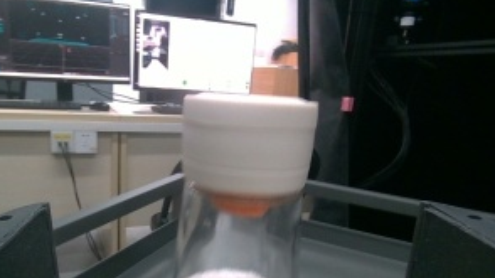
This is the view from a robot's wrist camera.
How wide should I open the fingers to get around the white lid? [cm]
4.1 cm

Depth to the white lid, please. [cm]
15.0 cm

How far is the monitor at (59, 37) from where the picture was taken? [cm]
167.0 cm

